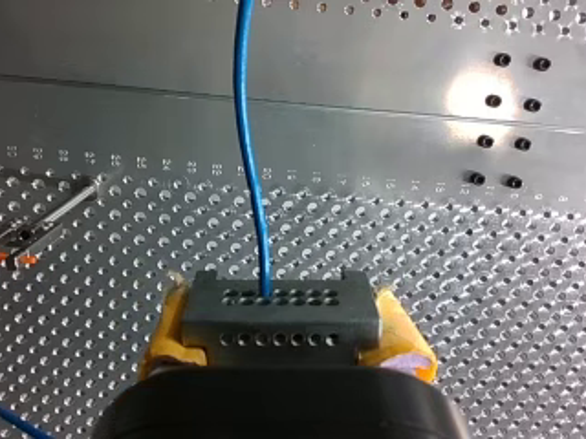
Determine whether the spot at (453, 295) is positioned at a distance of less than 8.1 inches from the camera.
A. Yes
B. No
B
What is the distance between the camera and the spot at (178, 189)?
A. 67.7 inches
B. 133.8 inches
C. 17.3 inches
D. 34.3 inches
C
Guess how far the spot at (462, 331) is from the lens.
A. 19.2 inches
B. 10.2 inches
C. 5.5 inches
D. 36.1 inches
A
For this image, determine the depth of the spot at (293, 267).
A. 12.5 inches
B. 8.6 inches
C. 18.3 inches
C
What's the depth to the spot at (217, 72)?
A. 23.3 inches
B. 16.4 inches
B
